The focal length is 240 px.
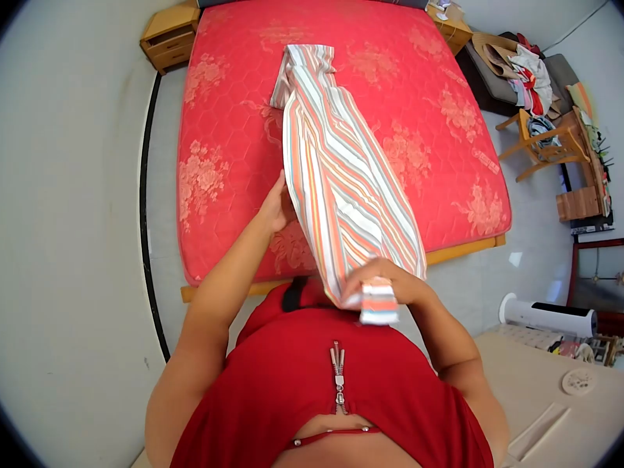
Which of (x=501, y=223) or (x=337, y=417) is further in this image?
(x=501, y=223)

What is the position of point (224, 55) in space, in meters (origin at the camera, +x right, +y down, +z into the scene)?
(-0.499, -0.983, 0.995)

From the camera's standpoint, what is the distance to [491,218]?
1042mm

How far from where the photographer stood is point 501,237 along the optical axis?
1077 millimetres

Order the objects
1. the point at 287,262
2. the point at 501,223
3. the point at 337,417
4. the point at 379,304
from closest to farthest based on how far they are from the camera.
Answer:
the point at 337,417 → the point at 379,304 → the point at 287,262 → the point at 501,223

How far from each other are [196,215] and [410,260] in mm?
908

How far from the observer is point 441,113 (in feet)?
3.517

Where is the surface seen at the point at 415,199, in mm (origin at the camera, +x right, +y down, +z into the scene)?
(479, -156, 1025)

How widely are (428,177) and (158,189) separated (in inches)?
67.85

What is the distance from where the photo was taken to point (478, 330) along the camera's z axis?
156.7 centimetres

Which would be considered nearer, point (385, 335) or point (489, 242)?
point (385, 335)

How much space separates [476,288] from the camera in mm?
1589

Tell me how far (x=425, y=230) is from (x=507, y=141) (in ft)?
4.883

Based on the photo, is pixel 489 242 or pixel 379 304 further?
pixel 489 242

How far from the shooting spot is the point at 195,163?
95.1 cm

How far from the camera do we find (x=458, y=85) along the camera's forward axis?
1.089m

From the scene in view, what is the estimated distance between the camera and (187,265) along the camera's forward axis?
2.956 ft

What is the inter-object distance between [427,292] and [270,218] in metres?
0.331

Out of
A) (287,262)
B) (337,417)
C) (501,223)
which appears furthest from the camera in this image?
(501,223)

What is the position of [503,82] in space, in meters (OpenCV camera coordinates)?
(1.698, -1.317, 1.277)

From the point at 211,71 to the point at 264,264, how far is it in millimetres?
1034

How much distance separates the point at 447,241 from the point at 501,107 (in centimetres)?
180.6

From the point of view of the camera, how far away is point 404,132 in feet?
3.448
